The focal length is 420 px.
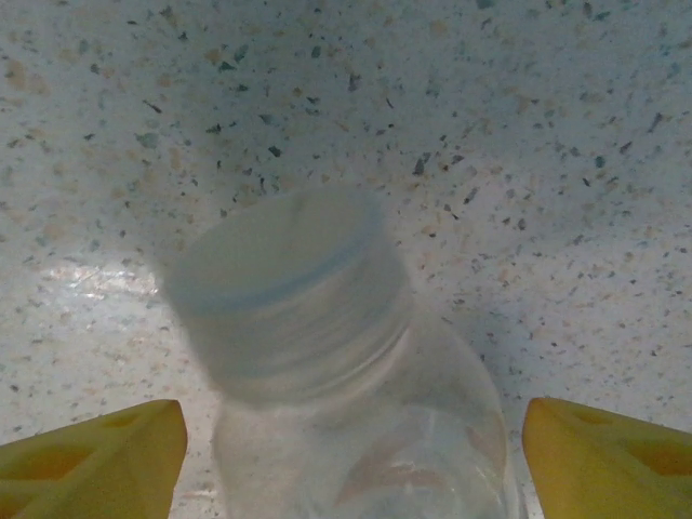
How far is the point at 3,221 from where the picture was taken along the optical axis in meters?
0.10

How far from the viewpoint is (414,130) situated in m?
0.10

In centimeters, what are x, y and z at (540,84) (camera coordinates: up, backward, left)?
(4.1, -9.7, -4.4)

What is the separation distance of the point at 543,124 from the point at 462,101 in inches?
0.87

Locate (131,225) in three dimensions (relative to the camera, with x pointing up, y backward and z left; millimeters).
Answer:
(9, -100, 51)

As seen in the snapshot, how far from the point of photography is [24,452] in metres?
0.07

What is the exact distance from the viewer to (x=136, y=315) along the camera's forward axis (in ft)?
0.37

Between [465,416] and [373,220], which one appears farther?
[465,416]

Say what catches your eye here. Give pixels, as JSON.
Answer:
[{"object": "clear bottle", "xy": [324, 357]}]

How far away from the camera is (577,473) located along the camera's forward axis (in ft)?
0.24

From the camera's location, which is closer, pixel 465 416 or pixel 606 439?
pixel 606 439

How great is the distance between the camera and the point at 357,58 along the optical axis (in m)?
0.09

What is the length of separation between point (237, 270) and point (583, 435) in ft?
0.26

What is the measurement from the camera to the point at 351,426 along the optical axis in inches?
5.00

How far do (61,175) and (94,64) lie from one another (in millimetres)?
26

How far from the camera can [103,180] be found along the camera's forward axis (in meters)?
0.09

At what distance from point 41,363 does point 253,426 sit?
0.201 feet

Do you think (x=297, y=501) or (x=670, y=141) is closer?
(x=670, y=141)
